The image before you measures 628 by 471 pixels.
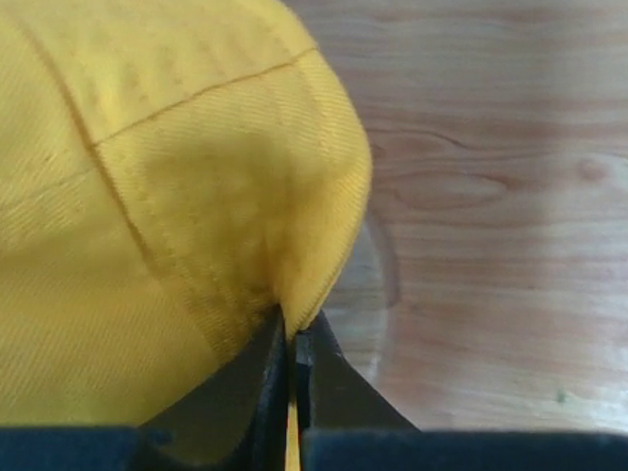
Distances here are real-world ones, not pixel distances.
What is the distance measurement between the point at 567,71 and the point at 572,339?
0.101 m

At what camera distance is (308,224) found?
137 mm

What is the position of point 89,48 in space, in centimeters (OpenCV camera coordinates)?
(-4.6, -3.8, 12.8)

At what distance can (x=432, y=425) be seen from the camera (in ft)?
0.867

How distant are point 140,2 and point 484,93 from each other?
0.489 ft

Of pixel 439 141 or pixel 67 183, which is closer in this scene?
pixel 67 183

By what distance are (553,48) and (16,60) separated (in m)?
0.185

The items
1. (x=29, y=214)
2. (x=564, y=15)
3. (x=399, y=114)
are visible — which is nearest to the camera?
(x=29, y=214)

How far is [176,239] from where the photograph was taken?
5.33 inches

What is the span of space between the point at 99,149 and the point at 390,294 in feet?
0.532

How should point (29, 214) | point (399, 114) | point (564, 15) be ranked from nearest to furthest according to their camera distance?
point (29, 214) → point (564, 15) → point (399, 114)

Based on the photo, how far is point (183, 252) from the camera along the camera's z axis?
0.448ft

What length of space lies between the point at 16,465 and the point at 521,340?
9.31 inches

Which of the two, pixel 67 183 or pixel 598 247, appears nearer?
pixel 67 183

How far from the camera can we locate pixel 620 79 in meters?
0.222

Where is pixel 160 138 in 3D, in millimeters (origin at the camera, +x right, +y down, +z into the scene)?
(-31, -20, 129)

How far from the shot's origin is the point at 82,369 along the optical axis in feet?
0.410

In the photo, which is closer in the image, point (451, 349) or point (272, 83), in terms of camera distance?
point (272, 83)

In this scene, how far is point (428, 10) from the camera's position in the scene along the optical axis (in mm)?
246

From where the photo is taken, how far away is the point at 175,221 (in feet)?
0.441

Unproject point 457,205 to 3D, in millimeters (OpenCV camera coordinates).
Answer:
(58, -12, 250)

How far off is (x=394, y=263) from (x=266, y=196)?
5.26 inches

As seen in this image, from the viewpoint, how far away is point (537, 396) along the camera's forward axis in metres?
0.246
